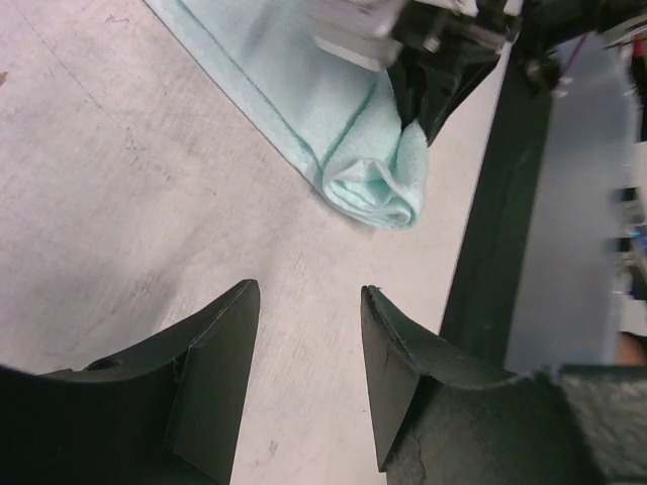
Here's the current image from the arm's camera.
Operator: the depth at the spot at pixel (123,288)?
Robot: 189 millimetres
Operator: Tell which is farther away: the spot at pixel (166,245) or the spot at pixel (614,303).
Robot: The spot at pixel (614,303)
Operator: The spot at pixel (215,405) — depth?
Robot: 96 millimetres
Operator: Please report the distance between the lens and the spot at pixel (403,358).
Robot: 79 millimetres
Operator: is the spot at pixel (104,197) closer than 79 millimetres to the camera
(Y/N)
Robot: N
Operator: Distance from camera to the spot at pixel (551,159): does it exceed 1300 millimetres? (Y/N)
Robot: N
